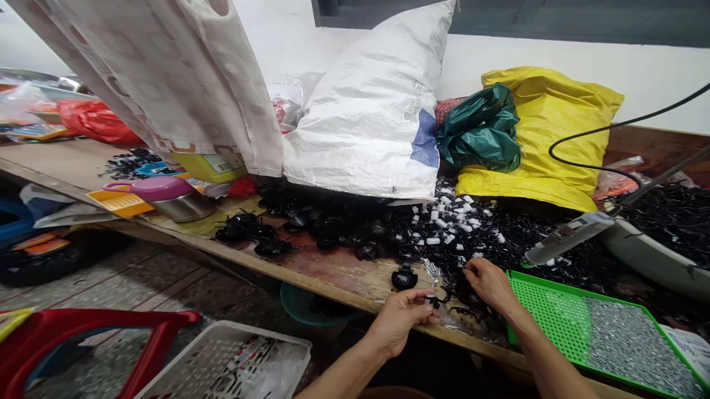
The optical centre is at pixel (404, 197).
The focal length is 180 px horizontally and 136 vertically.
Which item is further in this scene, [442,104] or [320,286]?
[442,104]

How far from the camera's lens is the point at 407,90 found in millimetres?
480

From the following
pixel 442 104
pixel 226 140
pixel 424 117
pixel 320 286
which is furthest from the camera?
pixel 442 104

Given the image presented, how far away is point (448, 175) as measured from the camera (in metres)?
0.681

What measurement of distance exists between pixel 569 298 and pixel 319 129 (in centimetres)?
71.6

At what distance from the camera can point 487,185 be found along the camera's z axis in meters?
0.489

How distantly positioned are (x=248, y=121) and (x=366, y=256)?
0.420m

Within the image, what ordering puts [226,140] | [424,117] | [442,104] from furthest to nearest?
[442,104]
[424,117]
[226,140]

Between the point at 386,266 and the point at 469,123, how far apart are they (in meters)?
0.529

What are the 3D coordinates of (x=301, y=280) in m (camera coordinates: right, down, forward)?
(-0.194, 0.207, 0.333)

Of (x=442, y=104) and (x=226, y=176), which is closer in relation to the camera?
(x=226, y=176)

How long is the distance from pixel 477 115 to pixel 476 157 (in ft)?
0.468

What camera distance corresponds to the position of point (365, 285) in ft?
1.107

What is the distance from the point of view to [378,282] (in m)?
0.345

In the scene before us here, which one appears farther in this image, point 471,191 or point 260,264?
point 471,191

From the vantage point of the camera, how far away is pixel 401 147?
433 millimetres

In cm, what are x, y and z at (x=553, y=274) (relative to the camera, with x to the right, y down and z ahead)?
(32.7, 22.3, 38.7)

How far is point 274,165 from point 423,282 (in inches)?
18.31

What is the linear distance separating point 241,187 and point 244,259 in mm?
277

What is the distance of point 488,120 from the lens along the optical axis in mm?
505

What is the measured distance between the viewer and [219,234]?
1.191 ft

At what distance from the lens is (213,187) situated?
486 millimetres

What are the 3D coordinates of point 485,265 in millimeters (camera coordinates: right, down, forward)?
(135, 150, 294)
